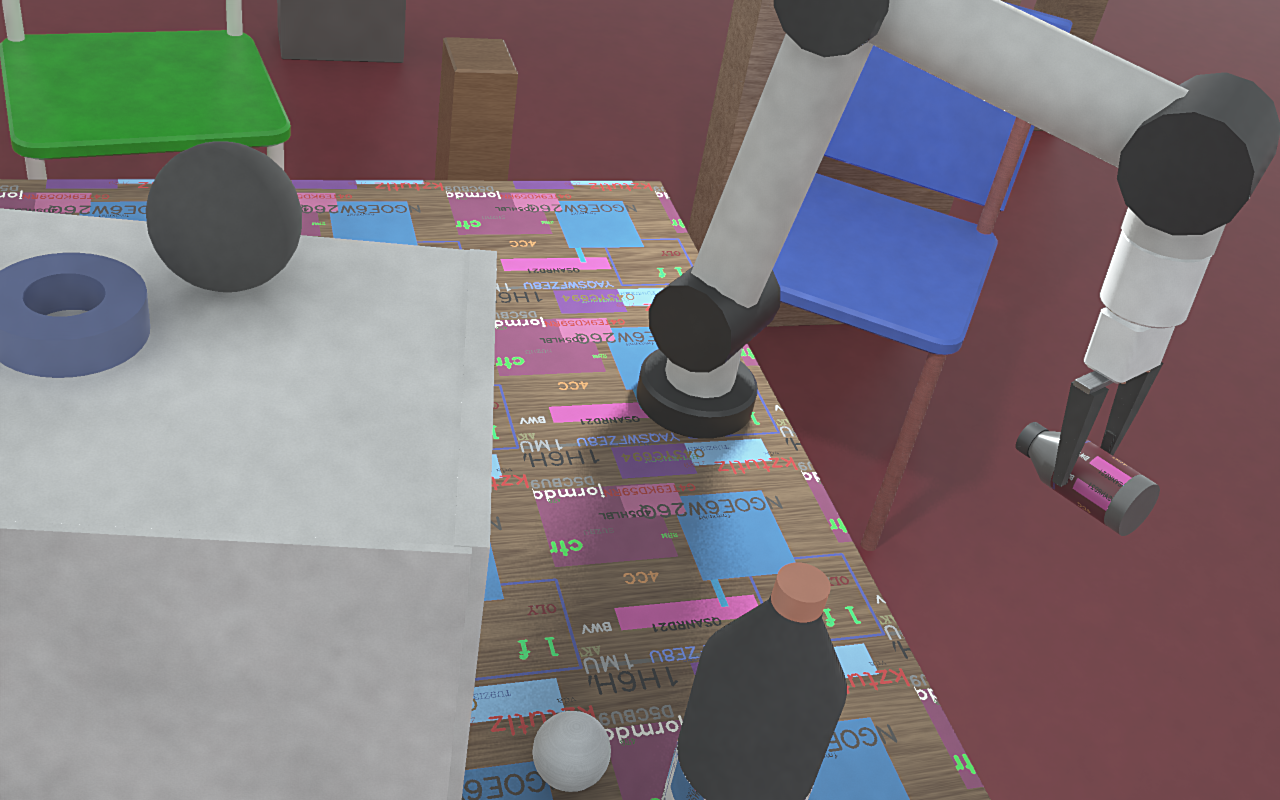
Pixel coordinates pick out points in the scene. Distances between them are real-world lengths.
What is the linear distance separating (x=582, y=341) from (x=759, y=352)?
1.367 meters

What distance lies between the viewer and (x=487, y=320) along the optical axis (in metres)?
0.608

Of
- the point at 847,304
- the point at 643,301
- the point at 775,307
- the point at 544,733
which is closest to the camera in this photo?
the point at 544,733

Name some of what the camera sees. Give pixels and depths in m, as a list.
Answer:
- ball [224,216]: 0.551 m

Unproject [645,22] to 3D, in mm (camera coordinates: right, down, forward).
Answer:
(17, -1168, 4030)

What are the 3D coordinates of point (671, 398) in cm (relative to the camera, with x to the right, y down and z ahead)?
(3.1, -0.1, 128.2)

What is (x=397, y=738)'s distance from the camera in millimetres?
555

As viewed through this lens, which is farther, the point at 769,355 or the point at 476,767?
the point at 769,355

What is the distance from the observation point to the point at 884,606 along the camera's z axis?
1150 mm

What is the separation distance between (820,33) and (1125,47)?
3920 millimetres

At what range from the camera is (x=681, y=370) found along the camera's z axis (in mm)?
1281

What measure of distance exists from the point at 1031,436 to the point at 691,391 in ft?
1.075

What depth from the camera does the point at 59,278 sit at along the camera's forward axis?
557 millimetres

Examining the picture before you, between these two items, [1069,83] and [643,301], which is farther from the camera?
[643,301]

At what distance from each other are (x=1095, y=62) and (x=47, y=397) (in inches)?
29.81

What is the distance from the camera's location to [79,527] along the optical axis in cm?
47.1

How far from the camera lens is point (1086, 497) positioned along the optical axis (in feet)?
3.612

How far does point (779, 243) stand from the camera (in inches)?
46.62
